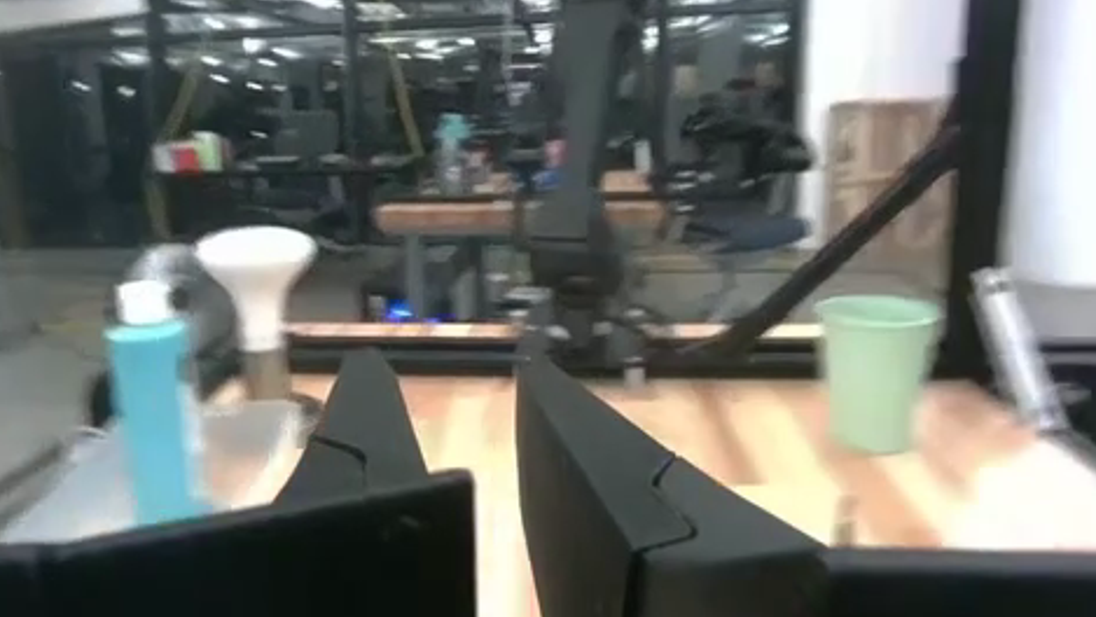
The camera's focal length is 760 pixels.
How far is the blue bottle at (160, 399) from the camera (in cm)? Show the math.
True size ≈ 4.6 cm
Edges: (115, 405), (191, 396)
Size in the image = sqrt((191 - 115)^2 + (405 - 396)^2) = 77 px
Distance from the camera = focal length * true size / size in the image = 760 * 4.6 / 77 = 45.4 cm
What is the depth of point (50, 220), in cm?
447.0
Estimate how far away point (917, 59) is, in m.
3.52
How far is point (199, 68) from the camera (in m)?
4.23
